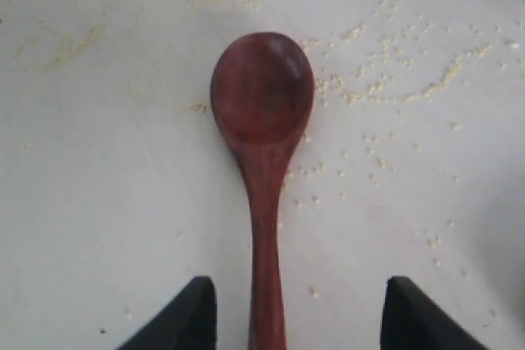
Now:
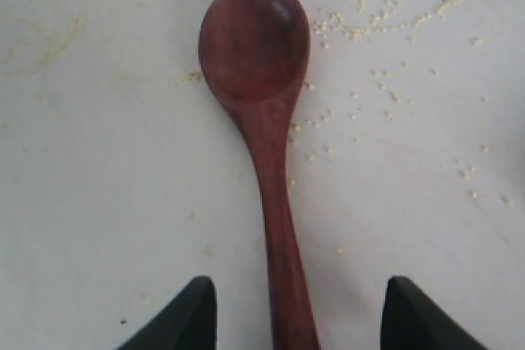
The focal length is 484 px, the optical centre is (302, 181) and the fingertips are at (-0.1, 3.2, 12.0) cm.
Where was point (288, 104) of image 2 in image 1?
[287, 151]
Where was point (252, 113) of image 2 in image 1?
[254, 155]
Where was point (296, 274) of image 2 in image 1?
[277, 310]
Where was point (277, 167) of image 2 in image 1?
[270, 208]
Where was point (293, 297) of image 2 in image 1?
[272, 330]
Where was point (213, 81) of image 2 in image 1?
[220, 118]
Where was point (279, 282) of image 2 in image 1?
[260, 315]
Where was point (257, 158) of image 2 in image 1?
[253, 197]
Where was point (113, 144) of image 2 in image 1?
[114, 157]
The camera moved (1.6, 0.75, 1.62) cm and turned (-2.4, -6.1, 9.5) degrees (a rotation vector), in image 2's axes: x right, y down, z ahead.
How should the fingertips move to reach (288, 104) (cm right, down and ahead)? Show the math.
Match in image 1: (287, 151)
Lens distortion: small
Without the rotation = (287, 151) rotated by (2.4, 6.1, -9.5) degrees = (332, 129)
Disparity in x = 332 - 288 = 44 px
Pixels from centre = 332 - 302 = 30 px
Depth = (focal length * move right - pixels from centre * move ahead) / disparity = (484 * 1.6 - 30 * 1.62) / 44 = (774.4 - 48.6) / 44 = 725.8 / 44 = 16.5 cm
Right of the camera = (x - centre x) * depth / focal length = (288 - 302) * 16.5 / 484 = -0.5 cm
Down from the camera = (y - centre y) * depth / focal length = (104 - 181) * 16.5 / 484 = -2.6 cm
From the fingertips = (right, down, depth) - fingertips = (-0.5, -2.6, 16.5) - (-0.1, 3.2, 12.0) = (-0.4, -5.8, 4.5) cm
If I closed now, would that point be between the fingertips? no
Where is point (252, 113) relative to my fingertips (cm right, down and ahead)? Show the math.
Match in image 1: (254, 155)
Lens distortion: small
Without the rotation = (254, 155) rotated by (2.4, 6.1, -9.5) degrees = (300, 139)
Disparity in x = 300 - 252 = 48 px
Pixels from centre = 300 - 302 = -2 px
Depth = (focal length * move right - pixels from centre * move ahead) / disparity = (484 * 1.6 - (-2) * 1.62) / 48 = (774.4 - (-3.24)) / 48 = 777.64 / 48 = 16.2 cm
Right of the camera = (x - centre x) * depth / focal length = (252 - 302) * 16.2 / 484 = -1.7 cm
Down from the camera = (y - centre y) * depth / focal length = (113 - 181) * 16.2 / 484 = -2.3 cm
From the fingertips = (right, down, depth) - fingertips = (-1.7, -2.3, 16.2) - (-0.1, 3.2, 12.0) = (-1.6, -5.5, 4.2) cm
If I closed now, would that point be between the fingertips? no
